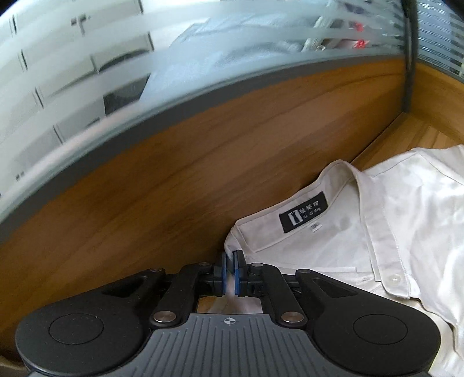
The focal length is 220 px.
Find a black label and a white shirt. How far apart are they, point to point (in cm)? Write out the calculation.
Black label: at (297, 216), depth: about 18.9 cm
White shirt: at (390, 225), depth: about 17.0 cm
Offset in the image plane: about 9.7 cm
Depth offset = 18.9 - 17.0 = 1.9 cm
Straight-line distance = sqrt(offset in the image plane^2 + depth offset^2) = sqrt(9.7^2 + 1.9^2) = 9.9 cm
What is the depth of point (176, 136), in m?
0.10
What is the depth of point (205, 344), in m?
0.05
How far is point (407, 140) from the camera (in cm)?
26.4
